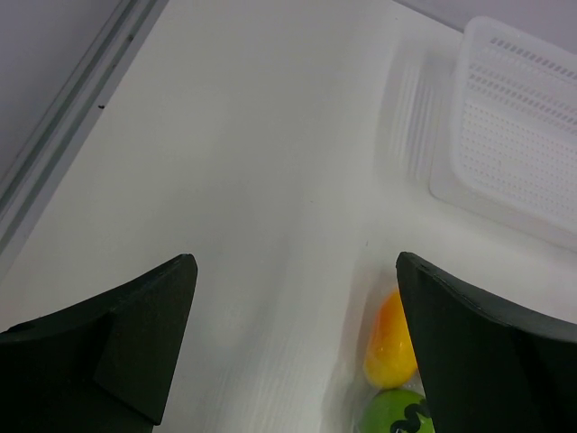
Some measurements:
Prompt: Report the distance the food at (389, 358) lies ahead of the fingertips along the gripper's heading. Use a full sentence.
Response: Moving straight along its axis, the tool tip reaches the level of the food at (389, 358) after 3.6 cm.

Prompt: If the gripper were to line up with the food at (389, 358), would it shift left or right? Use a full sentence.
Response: To center on the food at (389, 358), the arm must translate right.

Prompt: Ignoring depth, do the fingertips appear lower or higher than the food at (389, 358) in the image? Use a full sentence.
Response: The fingertips are higher in the image.

